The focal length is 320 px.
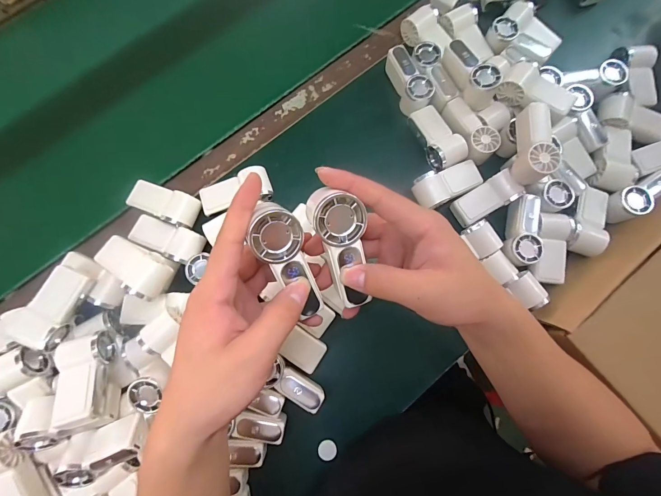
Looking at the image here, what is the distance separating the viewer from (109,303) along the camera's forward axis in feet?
1.293

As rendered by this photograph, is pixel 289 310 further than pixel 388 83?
No

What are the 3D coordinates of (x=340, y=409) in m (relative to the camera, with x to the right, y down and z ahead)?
(0.012, 0.208, 0.414)

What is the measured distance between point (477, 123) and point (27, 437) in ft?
2.051

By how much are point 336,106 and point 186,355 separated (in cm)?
40.5

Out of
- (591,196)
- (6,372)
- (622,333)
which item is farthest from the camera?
(622,333)

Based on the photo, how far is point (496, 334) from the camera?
27.0 centimetres

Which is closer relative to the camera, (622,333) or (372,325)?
(372,325)

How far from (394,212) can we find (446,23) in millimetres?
382

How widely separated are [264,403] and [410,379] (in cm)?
18.5

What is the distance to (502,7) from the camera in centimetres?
48.3

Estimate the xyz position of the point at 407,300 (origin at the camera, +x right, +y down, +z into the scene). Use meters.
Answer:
(0.055, 0.038, 0.232)

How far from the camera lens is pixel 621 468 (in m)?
0.271

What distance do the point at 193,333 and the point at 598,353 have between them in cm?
67.7

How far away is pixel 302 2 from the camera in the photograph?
0.548 meters

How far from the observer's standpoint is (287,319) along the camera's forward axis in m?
0.229

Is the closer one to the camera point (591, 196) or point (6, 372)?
point (6, 372)

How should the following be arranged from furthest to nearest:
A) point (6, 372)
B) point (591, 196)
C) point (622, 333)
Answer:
point (622, 333)
point (591, 196)
point (6, 372)

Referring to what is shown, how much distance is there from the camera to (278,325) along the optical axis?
0.226 metres

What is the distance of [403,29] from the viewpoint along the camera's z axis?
1.549ft

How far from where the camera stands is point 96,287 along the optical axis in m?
0.390

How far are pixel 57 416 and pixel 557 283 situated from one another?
58.5 centimetres

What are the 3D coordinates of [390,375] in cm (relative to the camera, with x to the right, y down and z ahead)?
(7.9, 16.8, 42.4)
